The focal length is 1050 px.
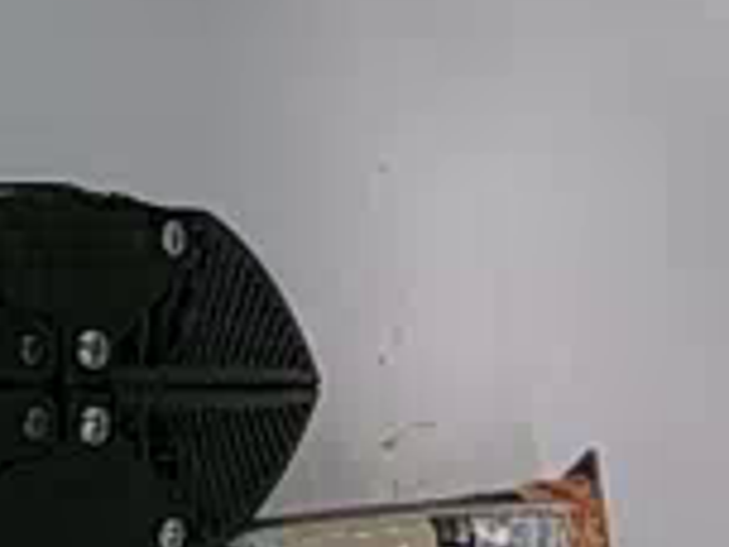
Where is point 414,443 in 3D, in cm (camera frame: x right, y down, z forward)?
(1.4, 4.7, 29.0)

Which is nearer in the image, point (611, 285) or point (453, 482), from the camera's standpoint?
point (453, 482)

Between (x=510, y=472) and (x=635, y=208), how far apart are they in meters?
0.13

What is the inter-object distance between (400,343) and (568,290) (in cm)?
7.4

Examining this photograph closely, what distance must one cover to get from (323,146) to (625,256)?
0.12 m

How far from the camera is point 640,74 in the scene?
42.8 centimetres

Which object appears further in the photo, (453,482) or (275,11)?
(275,11)

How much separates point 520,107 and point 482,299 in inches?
3.44

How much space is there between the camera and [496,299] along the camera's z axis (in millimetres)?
330

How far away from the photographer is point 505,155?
1.190 ft

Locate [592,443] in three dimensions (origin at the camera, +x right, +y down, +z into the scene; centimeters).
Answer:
(7.1, 5.4, 32.2)

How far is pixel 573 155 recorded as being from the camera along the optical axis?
15.01 inches

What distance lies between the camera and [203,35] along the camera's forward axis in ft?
1.05

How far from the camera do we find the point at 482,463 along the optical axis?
0.30 m

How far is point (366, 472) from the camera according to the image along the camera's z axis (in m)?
0.28

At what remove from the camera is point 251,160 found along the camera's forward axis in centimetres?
30.8

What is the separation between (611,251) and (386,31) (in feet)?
0.35

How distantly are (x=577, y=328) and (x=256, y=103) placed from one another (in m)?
0.12

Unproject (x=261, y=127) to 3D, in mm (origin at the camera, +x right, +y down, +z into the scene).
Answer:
(-27, -41, 316)

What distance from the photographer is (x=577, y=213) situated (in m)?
0.37
